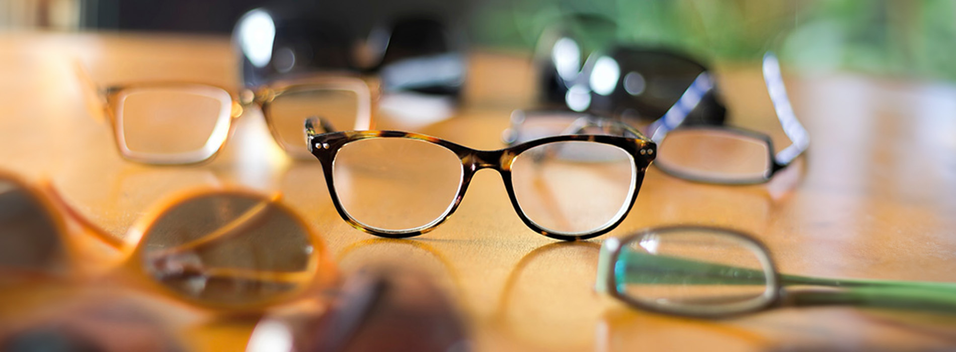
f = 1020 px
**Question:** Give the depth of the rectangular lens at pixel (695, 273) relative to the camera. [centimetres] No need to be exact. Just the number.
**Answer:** 34

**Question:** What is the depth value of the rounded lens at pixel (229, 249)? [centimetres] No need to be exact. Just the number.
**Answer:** 32

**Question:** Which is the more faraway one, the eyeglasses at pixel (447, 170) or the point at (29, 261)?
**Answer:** eyeglasses at pixel (447, 170)

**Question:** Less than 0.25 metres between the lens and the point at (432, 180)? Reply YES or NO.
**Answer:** NO

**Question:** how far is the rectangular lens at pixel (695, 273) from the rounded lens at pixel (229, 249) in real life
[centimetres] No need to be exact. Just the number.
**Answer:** 15

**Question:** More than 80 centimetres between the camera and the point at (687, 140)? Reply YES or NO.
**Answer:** NO

